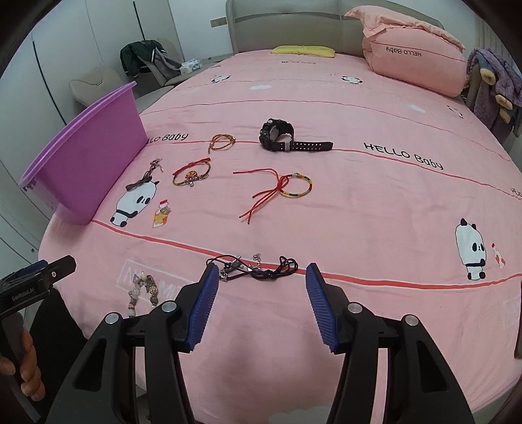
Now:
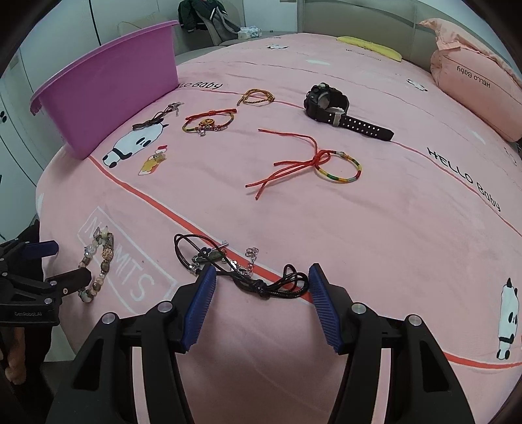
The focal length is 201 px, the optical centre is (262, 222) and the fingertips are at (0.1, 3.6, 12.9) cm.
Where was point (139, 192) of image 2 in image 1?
[161, 240]
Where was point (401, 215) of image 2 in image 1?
[349, 206]
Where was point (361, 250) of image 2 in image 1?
[324, 237]
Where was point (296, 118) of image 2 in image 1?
[257, 153]
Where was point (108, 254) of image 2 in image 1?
[154, 290]
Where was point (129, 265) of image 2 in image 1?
[176, 291]
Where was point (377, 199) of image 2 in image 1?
[328, 200]
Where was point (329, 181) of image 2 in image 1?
[292, 198]
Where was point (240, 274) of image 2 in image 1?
[255, 270]
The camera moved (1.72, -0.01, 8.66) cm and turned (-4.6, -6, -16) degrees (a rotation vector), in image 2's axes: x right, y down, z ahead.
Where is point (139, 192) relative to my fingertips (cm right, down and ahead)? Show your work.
In image 1: (161, 240)
Lens distortion: too large to triangulate
Depth ≈ 18.3 cm
Right of the camera ≈ -13.2 cm
Down from the camera ≈ -3.2 cm
Offset = (right, down, depth) − fingertips = (-13.2, -3.2, 18.3) − (0.1, 3.6, 12.9) = (-13.3, -6.8, 5.4) cm
Between the fingers? no
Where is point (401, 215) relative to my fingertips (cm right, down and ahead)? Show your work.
In image 1: (349, 206)
Lens distortion: too large to triangulate
Depth ≈ 15.2 cm
Right of the camera ≈ 12.7 cm
Down from the camera ≈ -0.6 cm
Offset = (right, down, depth) − fingertips = (12.7, -0.6, 15.2) − (0.1, 3.6, 12.9) = (12.6, -4.2, 2.3) cm
Between the fingers? no
